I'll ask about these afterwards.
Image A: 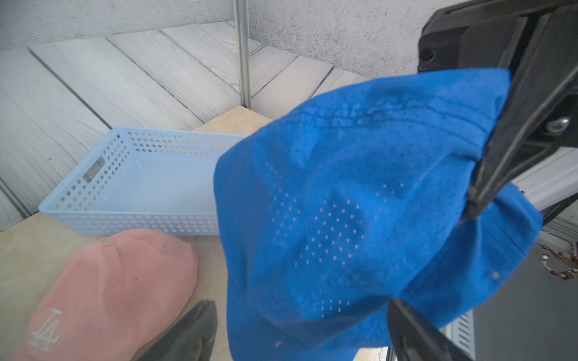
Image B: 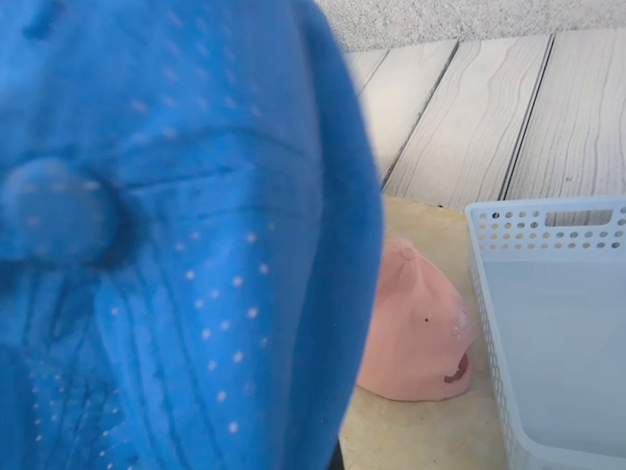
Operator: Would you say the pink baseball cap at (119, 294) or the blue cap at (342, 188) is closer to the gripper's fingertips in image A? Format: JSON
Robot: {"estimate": "blue cap"}
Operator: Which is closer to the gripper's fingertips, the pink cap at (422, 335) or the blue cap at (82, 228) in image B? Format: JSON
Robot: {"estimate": "blue cap"}
